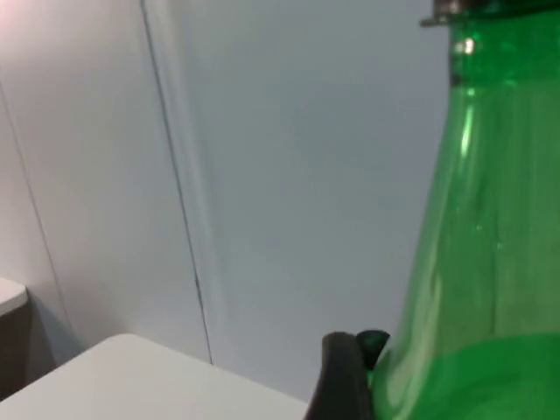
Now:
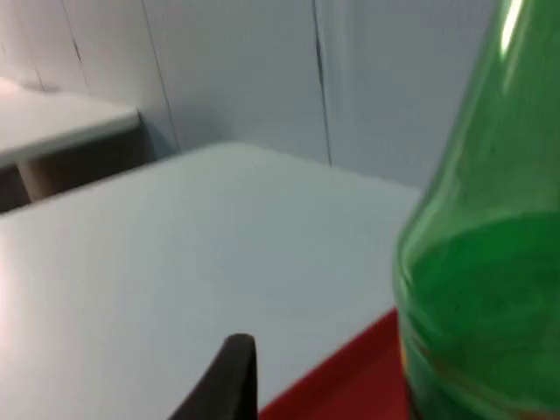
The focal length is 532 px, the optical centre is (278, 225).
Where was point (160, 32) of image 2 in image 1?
[55, 238]
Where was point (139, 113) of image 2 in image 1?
[27, 290]
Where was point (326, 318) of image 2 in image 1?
out of view
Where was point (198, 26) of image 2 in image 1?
[93, 244]
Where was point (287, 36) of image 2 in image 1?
[173, 272]
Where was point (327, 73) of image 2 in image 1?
[206, 303]
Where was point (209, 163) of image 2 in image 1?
[110, 360]
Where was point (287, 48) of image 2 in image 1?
[173, 279]
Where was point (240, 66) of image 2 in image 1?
[133, 280]
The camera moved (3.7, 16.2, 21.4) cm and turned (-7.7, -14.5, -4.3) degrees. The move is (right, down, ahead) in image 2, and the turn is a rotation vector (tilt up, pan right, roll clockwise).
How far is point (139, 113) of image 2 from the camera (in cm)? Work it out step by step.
In image 1: (27, 290)
Lens distortion: small
Corrected for the turn = (27, 290) rotated by (7.7, 14.5, 4.3) degrees = (177, 203)
Disparity in y = 203 − 113 = 90 px
Pixels from centre = 203 − 225 = -22 px
Depth = (focal length × move down − pixels from centre × move ahead) ÷ disparity = (532 × 16.2 − (-22) × 21.4) ÷ 90 = (8618.4 − (-470.8)) ÷ 90 = 9089.2 ÷ 90 = 101.0 cm
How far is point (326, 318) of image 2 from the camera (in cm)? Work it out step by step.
In image 1: out of view, so can't triangulate
Depth ≈ 35.0 cm
